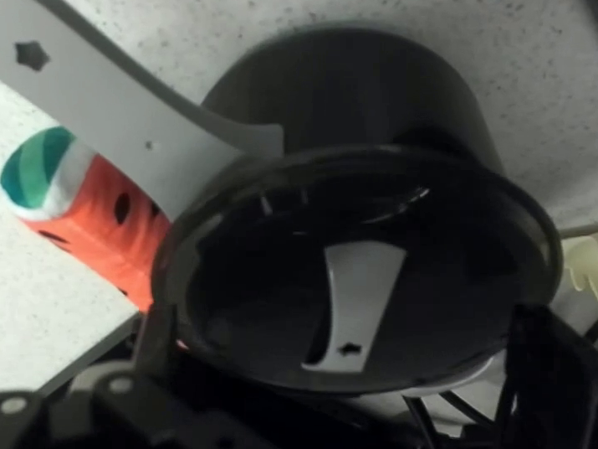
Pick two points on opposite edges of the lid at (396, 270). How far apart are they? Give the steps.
Physical span ~ 10.9 cm
Endpoints: (155, 270), (562, 270)
Span in the image = 562 - 155 = 407 px
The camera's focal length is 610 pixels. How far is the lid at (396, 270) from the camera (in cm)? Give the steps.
Distance = focal length * physical span / span in the image = 610 * 10.9 / 407 = 16.3 cm
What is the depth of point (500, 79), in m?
0.22
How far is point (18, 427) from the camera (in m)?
0.10
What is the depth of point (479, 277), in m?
0.16
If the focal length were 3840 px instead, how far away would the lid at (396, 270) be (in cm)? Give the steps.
Distance = focal length * physical span / span in the image = 3840 * 10.9 / 407 = 102.8 cm
